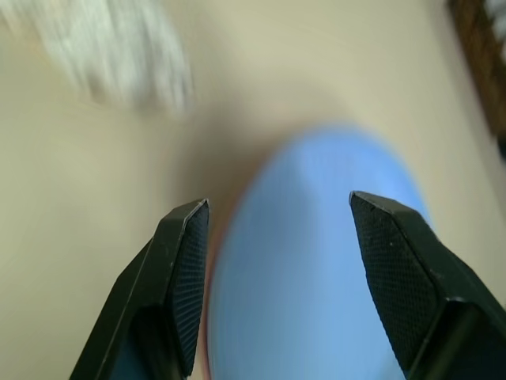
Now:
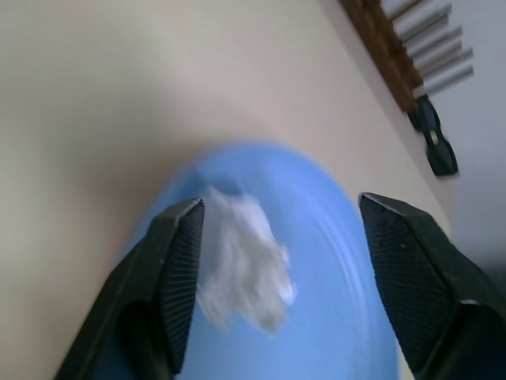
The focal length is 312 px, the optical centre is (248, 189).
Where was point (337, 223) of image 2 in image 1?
hidden
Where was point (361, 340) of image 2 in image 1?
hidden
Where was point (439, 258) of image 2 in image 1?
on the gripper
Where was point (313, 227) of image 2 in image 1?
hidden
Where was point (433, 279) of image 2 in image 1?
on the gripper
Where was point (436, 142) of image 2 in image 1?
out of view
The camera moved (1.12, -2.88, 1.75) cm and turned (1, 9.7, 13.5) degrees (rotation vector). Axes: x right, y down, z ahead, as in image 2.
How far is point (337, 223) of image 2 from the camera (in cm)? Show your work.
In image 1: hidden, so can't triangulate
Depth ≈ 23.2 cm
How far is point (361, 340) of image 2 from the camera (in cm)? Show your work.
In image 1: hidden, so can't triangulate
Depth ≈ 21.8 cm
